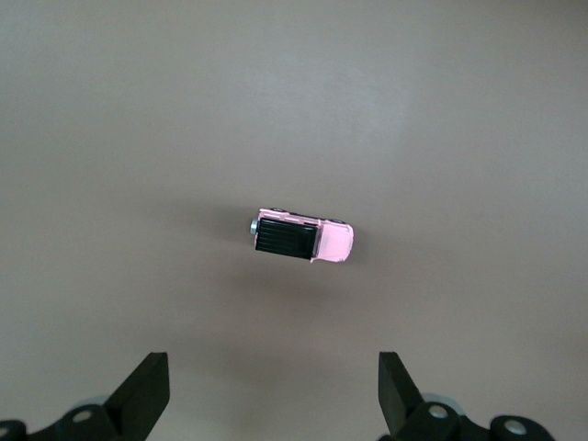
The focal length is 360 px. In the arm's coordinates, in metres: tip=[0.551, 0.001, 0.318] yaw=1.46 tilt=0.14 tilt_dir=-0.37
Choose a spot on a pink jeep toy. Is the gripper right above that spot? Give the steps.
Pink jeep toy: at (285, 233)
Where the gripper would land: (296, 224)
Gap right in the image ≈ -0.014 m
Gap up in the image ≈ -0.012 m
Image right, in the arm's axes = (cos(yaw), sin(yaw)) = (cos(1.46), sin(1.46)) = (0.111, 0.994)
Image up, in the arm's axes = (-sin(yaw), cos(yaw)) = (-0.994, 0.111)
Move = gap right × image right + gap up × image up = -0.014 × (0.111, 0.994) + (-0.012) × (-0.994, 0.111) = (0.010, -0.015) m
Goal = tip + move = (0.551, 0.001) + (0.010, -0.015) = (0.561, -0.014) m
Distance to move = √(0.010² + (-0.015)²) = 0.018 m
Lined up (within 0.02 m)? 0.018 < 0.02, so yes
